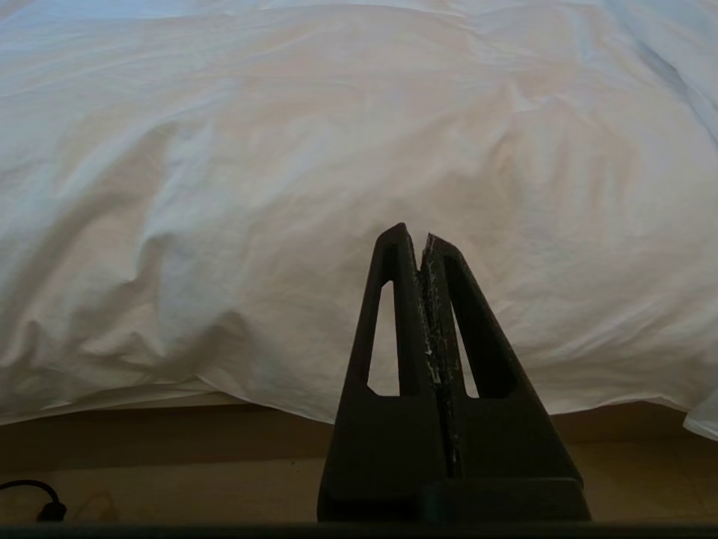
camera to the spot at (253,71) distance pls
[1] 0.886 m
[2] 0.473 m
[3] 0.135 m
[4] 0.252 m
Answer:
[2]
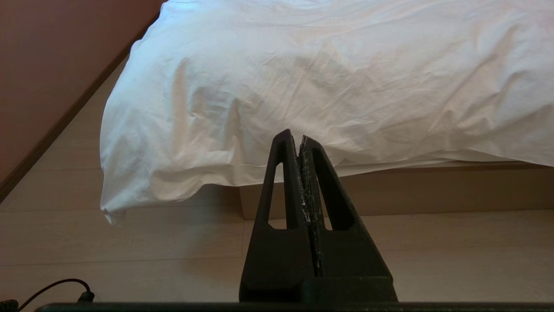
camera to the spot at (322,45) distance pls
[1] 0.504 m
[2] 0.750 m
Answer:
[1]
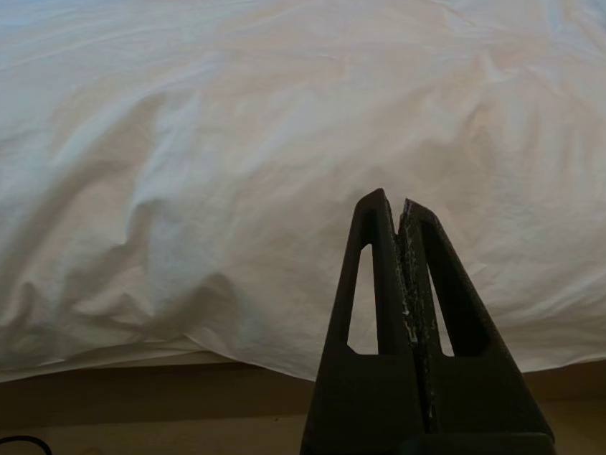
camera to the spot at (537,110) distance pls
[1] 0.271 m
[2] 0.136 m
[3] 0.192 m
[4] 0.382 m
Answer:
[4]
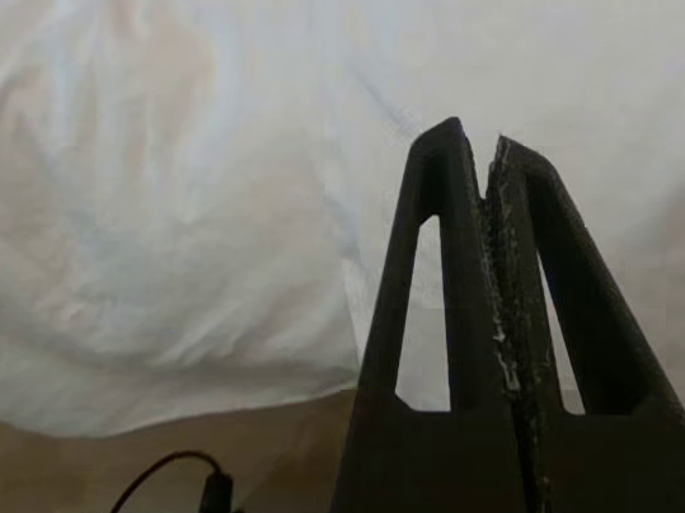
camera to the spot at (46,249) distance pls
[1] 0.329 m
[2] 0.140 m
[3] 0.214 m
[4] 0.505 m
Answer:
[4]
